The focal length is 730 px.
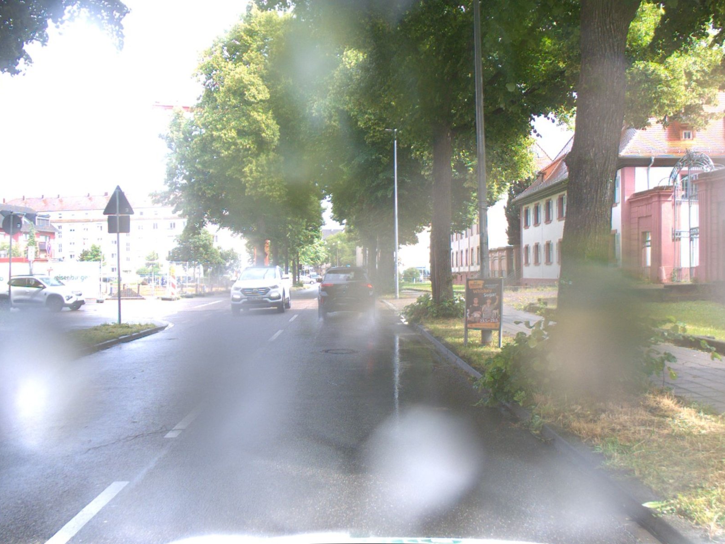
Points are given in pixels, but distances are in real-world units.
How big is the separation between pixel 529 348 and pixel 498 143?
13.9 metres

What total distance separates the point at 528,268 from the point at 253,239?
78.7 ft

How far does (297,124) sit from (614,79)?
38.5 meters

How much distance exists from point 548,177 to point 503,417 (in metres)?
51.3

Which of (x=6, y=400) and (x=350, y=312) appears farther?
(x=350, y=312)

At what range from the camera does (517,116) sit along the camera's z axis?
19647mm

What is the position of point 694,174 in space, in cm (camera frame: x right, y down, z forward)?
(1615, -451, 3539)

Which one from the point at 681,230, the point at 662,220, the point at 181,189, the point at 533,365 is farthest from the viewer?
the point at 181,189

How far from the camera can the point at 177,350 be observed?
14.4 metres

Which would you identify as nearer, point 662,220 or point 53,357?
point 53,357

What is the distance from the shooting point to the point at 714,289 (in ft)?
87.8

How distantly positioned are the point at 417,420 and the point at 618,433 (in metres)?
2.03

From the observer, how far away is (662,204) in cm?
3516

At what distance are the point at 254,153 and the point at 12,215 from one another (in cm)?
2133

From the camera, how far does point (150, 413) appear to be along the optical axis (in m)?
7.93

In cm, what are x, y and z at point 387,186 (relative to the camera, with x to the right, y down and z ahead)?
(149, -491, 4378)

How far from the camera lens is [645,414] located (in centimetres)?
659

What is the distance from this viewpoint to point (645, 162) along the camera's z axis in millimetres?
38796

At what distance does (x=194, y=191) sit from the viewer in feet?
154

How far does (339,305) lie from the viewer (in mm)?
21528

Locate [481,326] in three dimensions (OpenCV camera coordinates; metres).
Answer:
(2.16, 0.94, 13.23)

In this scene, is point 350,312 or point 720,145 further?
point 720,145

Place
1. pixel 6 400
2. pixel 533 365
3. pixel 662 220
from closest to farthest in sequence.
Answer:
pixel 533 365, pixel 6 400, pixel 662 220
